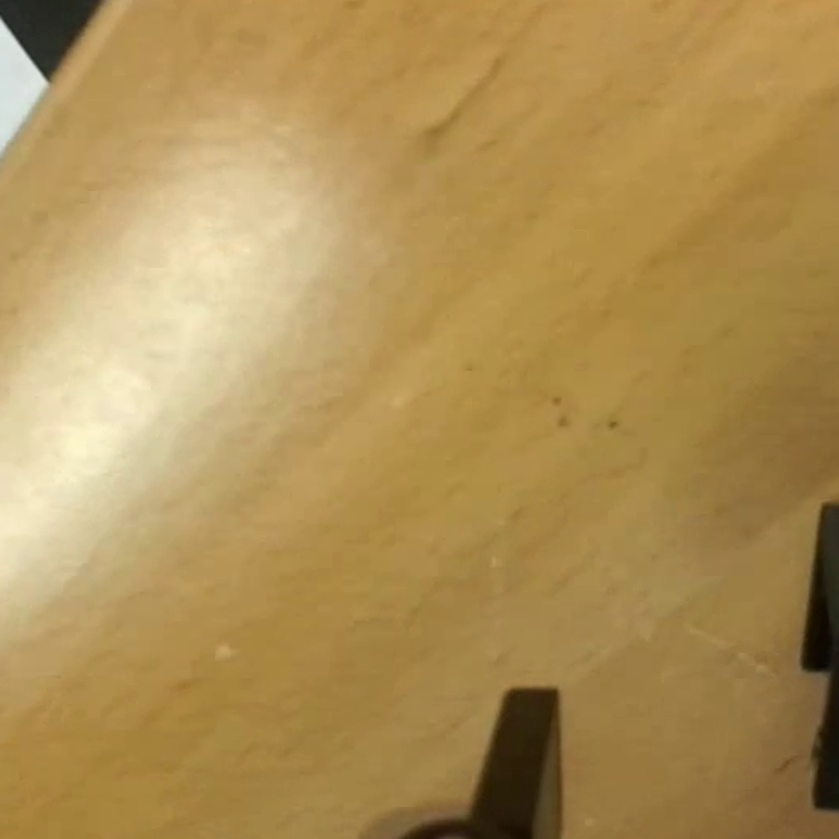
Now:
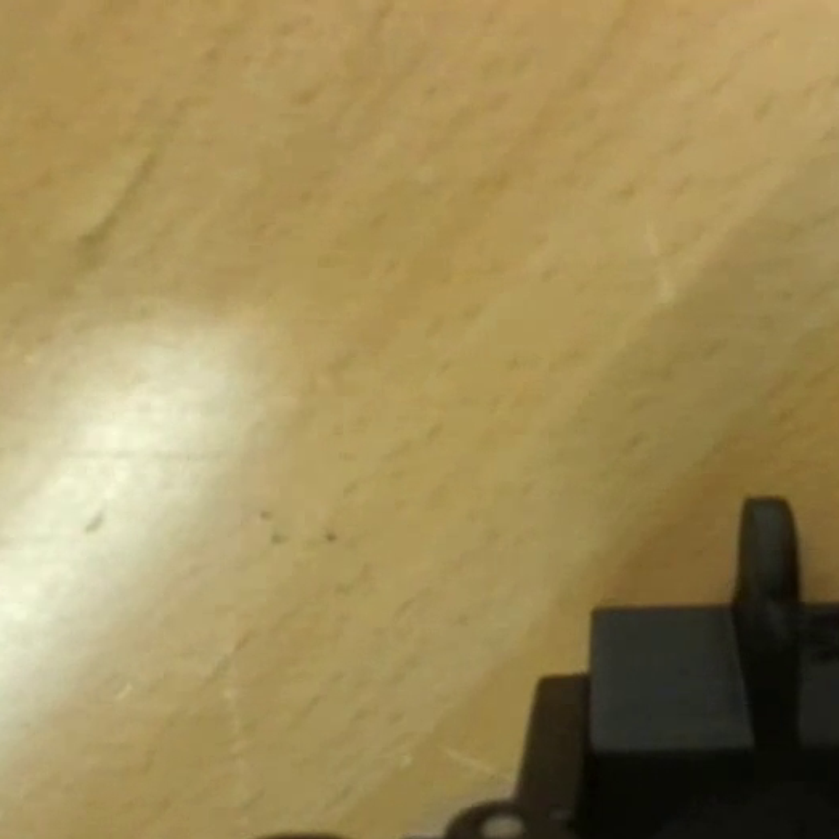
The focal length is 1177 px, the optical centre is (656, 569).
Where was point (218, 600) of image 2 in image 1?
[502, 475]
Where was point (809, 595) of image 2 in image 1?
out of view
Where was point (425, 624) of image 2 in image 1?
[690, 511]
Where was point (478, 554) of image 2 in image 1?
[751, 449]
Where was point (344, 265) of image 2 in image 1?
[668, 169]
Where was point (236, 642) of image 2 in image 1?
[512, 514]
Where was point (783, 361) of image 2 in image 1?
out of view
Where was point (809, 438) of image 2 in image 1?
out of view
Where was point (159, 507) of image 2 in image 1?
[460, 386]
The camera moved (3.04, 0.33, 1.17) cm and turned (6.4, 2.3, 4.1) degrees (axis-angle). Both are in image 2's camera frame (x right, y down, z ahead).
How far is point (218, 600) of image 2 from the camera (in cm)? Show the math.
Match in image 1: (502, 475)
Lens distortion: small
With the camera's turn undone = (502, 475) rotated by (-6.4, -2.3, -4.1) degrees = (452, 619)
Parallax in x = 452 - 218 = 234 px
Pixels from centre = 452 - 656 = -204 px
Depth = (focal length * move right - pixels from centre * move ahead) / parallax = (1177 * 3.04 - (-204) * 1.17) / 234 = (3578.08 - (-238.68)) / 234 = 3816.76 / 234 = 16.3 cm
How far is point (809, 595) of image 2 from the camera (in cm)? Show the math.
Match in image 1: out of view, so can't triangulate
Depth ≈ 16.3 cm
